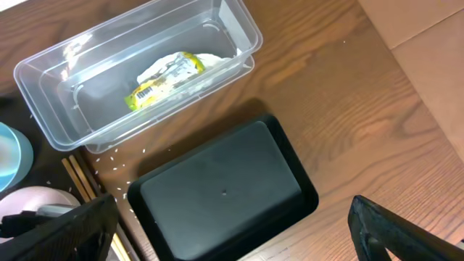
### The light blue bowl at pixel (17, 154): still ahead of the fingertips after they advance 9.4 centimetres in the direction they face? Yes or no?
yes

### The light blue bowl at pixel (17, 154) is on the left or the right of the end effector?
left

